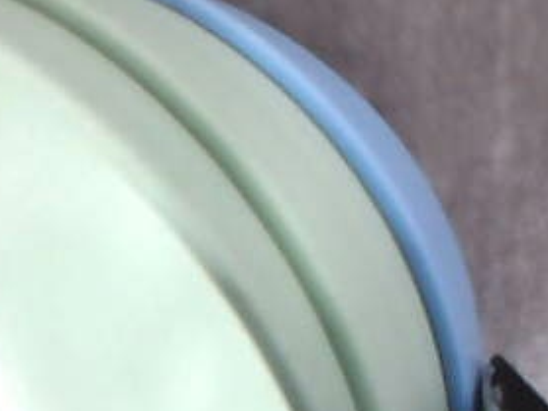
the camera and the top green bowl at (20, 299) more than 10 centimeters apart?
yes

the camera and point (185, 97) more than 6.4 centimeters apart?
yes

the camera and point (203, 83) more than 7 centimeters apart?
yes

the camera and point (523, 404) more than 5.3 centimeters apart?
yes

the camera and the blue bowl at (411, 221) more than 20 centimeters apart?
no

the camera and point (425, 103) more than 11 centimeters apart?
yes

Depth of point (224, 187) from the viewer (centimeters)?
9.2 centimeters

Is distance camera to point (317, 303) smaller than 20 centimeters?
yes

